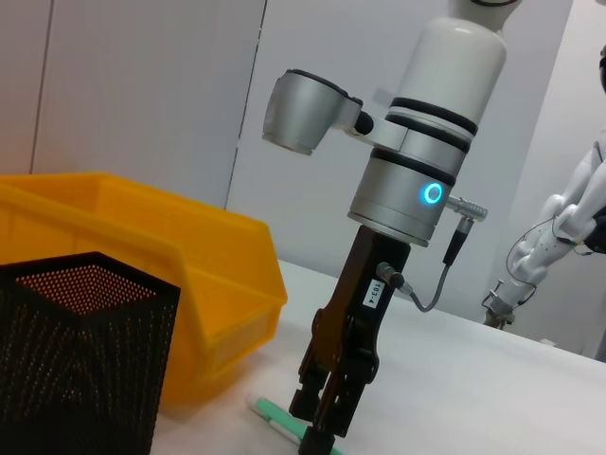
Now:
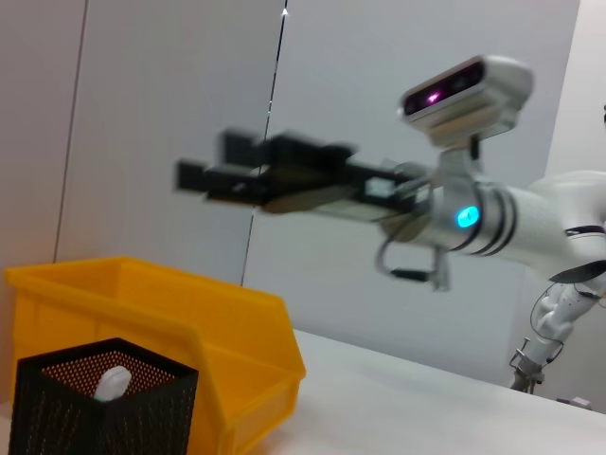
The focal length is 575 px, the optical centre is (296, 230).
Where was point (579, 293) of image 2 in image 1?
[556, 238]
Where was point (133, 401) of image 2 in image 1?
[112, 314]
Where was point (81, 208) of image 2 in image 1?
[60, 118]
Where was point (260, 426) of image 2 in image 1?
[240, 347]
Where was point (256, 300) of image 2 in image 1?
[240, 225]
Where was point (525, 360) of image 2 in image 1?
[498, 301]
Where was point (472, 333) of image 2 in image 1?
[452, 270]
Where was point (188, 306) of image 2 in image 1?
[170, 227]
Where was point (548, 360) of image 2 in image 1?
[520, 302]
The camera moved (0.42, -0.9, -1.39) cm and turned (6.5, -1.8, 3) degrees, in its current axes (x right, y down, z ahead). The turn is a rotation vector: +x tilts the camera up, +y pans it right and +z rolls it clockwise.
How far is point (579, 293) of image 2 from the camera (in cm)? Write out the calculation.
Match in image 1: (556, 238)
Lens distortion: small
Without the rotation = (556, 238) rotated by (-6.5, 1.8, -3) degrees = (582, 290)
Disparity in x = 582 - 579 = 3 px, too small to triangulate
Estimated depth ≈ 184.2 cm
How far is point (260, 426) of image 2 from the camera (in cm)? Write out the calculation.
Match in image 1: (240, 347)
Lens distortion: small
Without the rotation = (240, 347) rotated by (-6.5, 1.8, -3) degrees = (265, 419)
Disparity in y = 419 - 426 = -7 px, too small to triangulate
Estimated depth ≈ 45.0 cm
